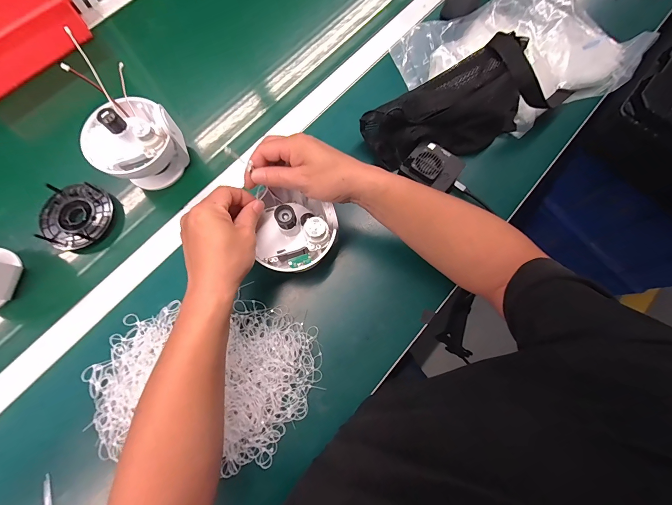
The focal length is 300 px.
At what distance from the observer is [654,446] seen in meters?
0.173

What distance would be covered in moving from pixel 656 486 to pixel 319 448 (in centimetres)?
32.0

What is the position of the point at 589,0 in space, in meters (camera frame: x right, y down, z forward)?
(0.476, -0.473, 0.566)

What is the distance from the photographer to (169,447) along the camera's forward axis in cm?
25.6

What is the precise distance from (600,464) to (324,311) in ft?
1.009

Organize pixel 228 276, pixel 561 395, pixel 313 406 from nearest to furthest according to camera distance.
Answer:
pixel 561 395 < pixel 228 276 < pixel 313 406

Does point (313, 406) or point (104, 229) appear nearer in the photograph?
point (313, 406)

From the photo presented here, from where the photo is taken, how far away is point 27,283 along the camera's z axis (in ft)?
1.447

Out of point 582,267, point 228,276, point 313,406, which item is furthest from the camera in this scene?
point 582,267

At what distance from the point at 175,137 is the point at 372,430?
0.455 metres

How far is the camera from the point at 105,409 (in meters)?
0.377

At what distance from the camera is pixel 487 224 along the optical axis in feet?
1.107

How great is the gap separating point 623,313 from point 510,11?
20.88 inches

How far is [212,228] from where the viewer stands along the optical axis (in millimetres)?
292

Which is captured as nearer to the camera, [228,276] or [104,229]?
[228,276]

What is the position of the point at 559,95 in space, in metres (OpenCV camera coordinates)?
(0.356, -0.249, 0.480)

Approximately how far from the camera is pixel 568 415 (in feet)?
0.691

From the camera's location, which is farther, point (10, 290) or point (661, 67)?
point (661, 67)

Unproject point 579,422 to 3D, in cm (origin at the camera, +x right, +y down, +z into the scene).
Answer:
(16.4, 11.4, 20.3)

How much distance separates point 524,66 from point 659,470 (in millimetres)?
459

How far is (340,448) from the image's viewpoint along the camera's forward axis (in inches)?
13.13

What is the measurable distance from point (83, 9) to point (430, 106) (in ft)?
2.134

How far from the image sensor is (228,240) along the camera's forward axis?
0.300 metres
